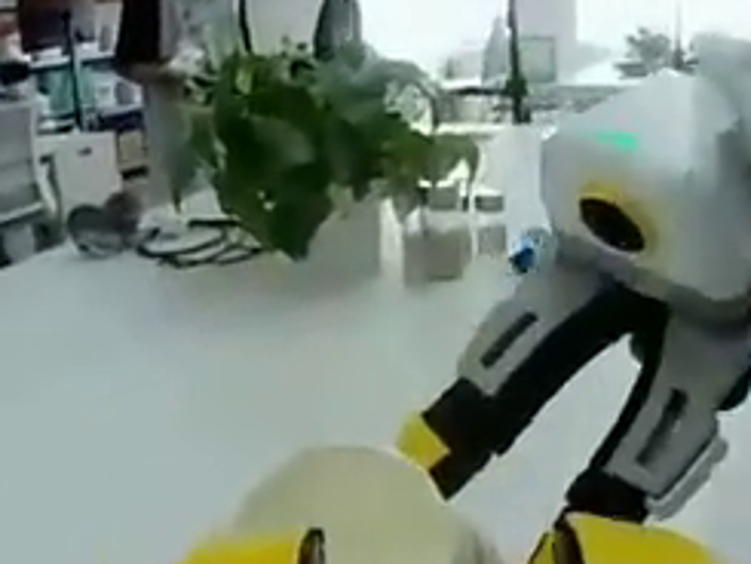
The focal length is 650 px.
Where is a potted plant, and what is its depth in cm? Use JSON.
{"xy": [280, 133], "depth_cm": 73.9}
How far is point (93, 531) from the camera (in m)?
0.395
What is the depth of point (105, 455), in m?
0.490
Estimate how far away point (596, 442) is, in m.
0.486
